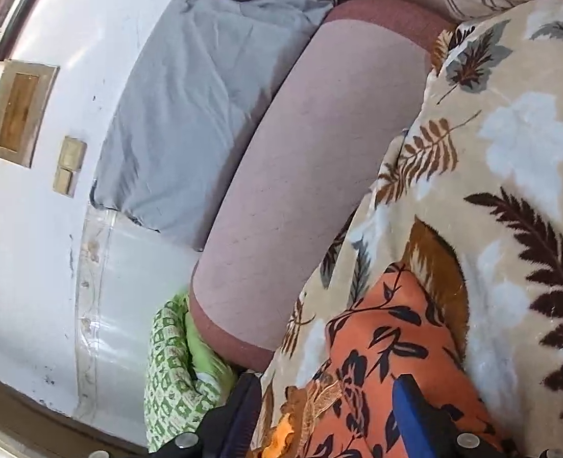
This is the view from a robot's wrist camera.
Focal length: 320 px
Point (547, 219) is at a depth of 13.9 cm.
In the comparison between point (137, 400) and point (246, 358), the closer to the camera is point (246, 358).
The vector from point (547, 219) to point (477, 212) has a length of 6.6 cm.
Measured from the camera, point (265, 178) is 54.8 cm away.
